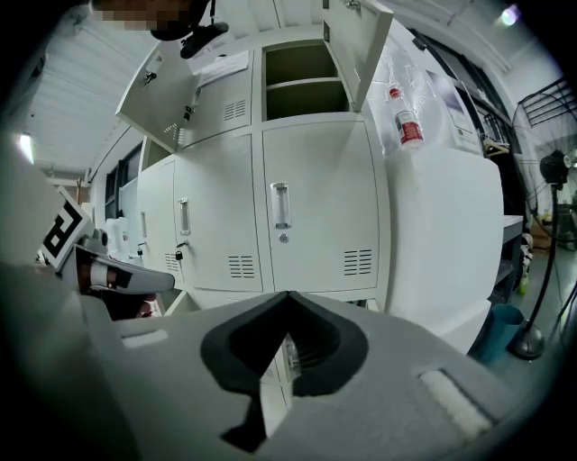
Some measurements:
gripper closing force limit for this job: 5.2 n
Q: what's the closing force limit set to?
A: 5.2 n
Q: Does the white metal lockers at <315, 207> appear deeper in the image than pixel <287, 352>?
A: no
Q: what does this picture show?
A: a fisheye view from a gripper facing a set of pale metal lockers, with some of the upper doors open.
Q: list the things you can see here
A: metal lockers, a bottle with a red label, a white surface, a blue bin, a black stand and a black-and-white marker.
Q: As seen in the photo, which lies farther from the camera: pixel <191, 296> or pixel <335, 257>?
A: pixel <191, 296>
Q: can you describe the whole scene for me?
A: a gripper with dark jaws points at a bank of pale metal lockers in an indoor room, and some upper doors are swung open. to the right there's a white surface with a bottle on it, plus a blue bin and a black stand on the floor. a black-and-white marker shows on the left side.
